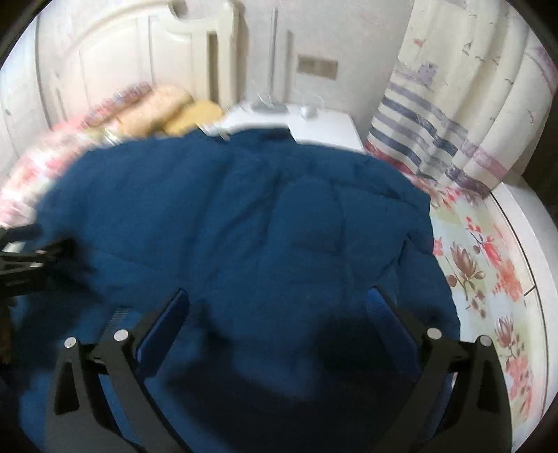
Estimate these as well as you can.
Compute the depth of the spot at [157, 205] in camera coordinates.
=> The depth is 0.148m.
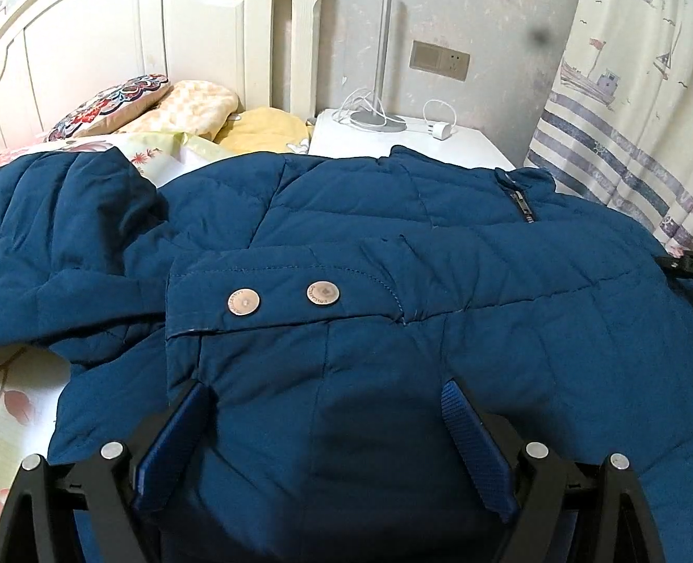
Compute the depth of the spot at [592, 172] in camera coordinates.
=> The depth is 0.605m.
